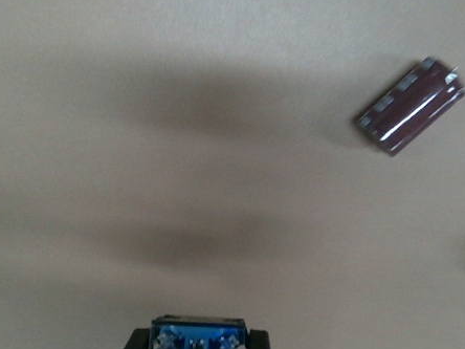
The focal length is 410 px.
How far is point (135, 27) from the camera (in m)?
0.232
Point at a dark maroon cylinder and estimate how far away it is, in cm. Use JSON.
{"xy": [432, 88], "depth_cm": 21.8}
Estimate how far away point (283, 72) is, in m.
0.239
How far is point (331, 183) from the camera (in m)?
0.263
